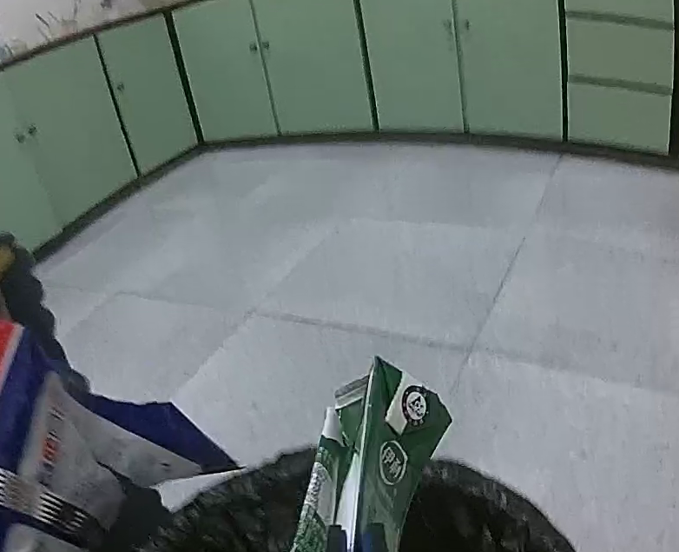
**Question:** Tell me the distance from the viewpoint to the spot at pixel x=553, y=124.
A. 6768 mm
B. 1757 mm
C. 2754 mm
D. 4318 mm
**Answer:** B

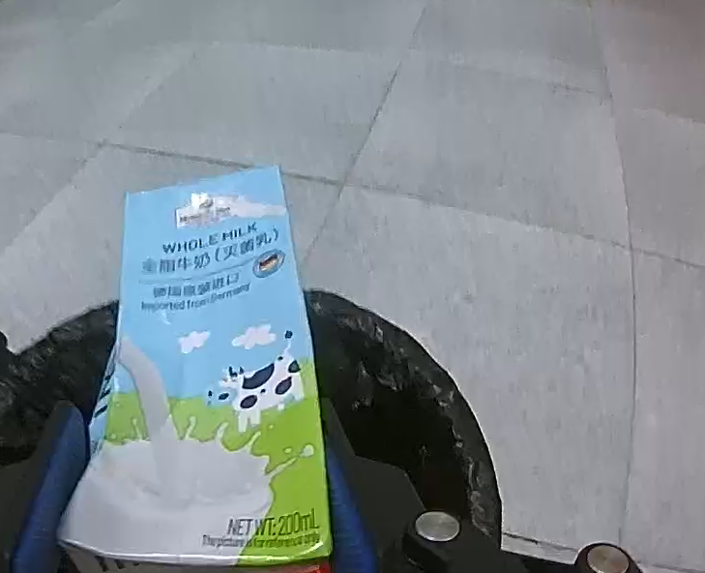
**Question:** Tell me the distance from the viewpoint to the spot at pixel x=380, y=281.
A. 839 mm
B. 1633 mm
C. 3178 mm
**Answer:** A

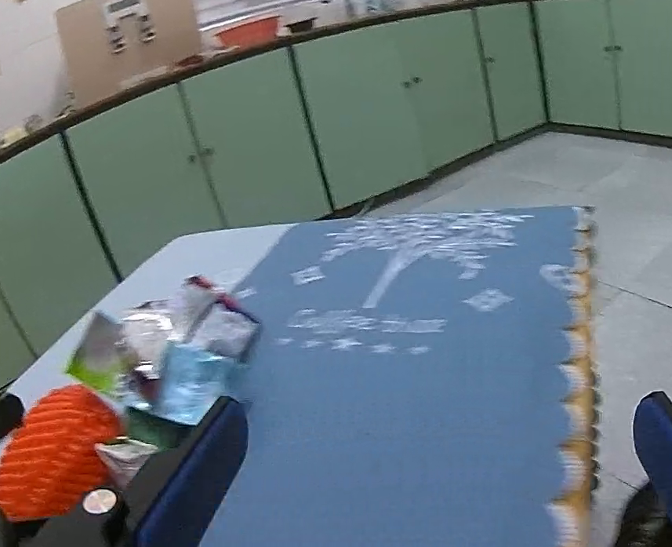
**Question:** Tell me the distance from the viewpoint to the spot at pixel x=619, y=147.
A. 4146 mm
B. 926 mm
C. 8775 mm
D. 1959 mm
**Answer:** D

